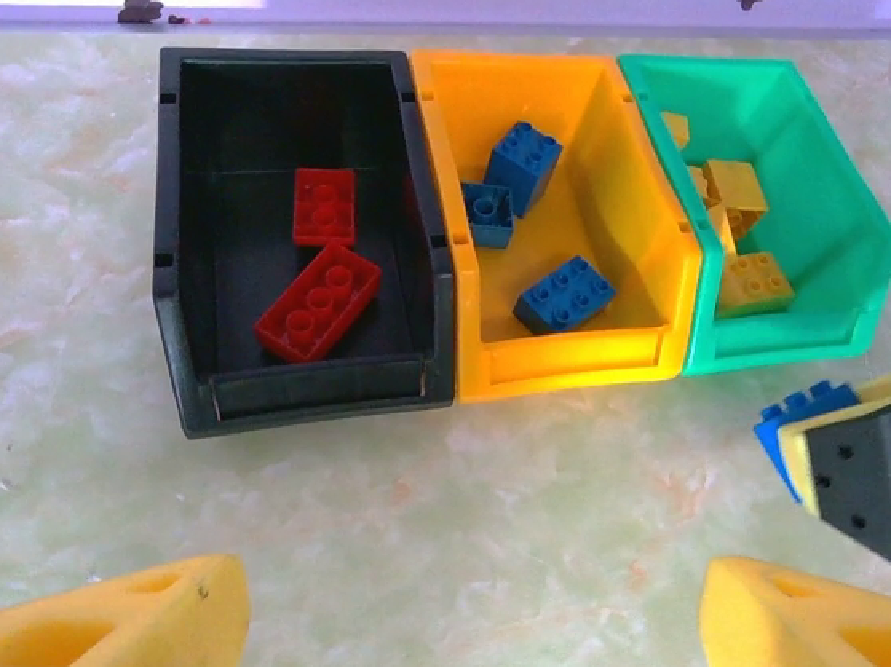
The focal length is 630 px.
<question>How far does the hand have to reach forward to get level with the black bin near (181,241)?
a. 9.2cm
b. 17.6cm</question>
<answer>b.</answer>
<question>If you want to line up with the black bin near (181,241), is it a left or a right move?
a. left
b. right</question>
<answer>a.</answer>
